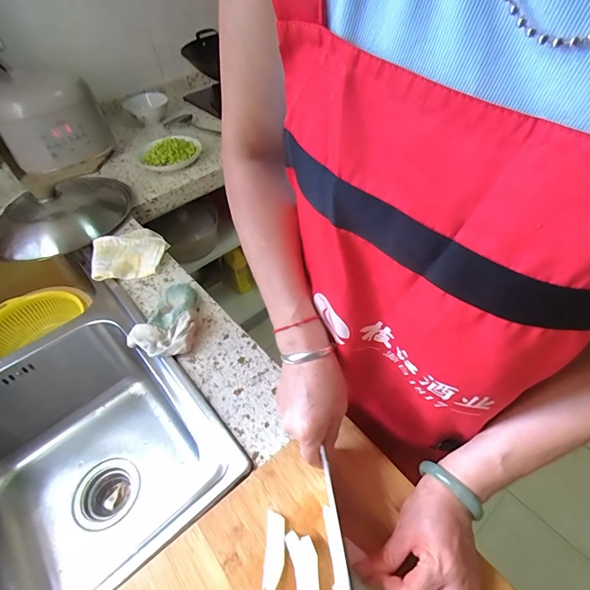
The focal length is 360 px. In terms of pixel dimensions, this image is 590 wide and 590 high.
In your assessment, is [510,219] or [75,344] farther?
[75,344]

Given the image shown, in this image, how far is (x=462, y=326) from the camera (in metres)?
0.240

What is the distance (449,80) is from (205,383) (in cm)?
47.3

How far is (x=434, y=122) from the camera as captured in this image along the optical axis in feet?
0.590

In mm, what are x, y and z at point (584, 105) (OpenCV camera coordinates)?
(121, -79, 150)

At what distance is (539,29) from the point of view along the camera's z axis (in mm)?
141

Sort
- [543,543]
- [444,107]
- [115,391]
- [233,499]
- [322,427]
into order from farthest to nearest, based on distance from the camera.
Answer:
1. [543,543]
2. [115,391]
3. [233,499]
4. [322,427]
5. [444,107]

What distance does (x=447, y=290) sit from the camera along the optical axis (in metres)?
0.228

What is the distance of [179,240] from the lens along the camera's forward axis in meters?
1.091

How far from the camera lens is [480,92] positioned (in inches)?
6.55

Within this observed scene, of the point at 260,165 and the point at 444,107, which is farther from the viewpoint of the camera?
the point at 260,165

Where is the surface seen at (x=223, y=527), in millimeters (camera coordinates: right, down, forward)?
(-74, 244, 390)

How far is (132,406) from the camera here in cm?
74.1

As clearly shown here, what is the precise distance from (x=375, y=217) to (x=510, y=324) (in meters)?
0.104

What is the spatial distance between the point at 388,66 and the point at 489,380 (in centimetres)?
22.4

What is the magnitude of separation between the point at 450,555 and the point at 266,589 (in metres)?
0.170

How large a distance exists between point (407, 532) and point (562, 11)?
387 mm

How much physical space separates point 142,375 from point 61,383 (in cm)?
13.8

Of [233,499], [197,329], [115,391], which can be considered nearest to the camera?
[233,499]

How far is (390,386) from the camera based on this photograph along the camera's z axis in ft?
1.286

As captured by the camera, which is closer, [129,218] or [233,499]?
[233,499]

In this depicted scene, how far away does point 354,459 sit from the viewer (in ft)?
1.396

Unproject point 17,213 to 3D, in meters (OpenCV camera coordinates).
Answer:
(-0.592, -0.174, 0.779)
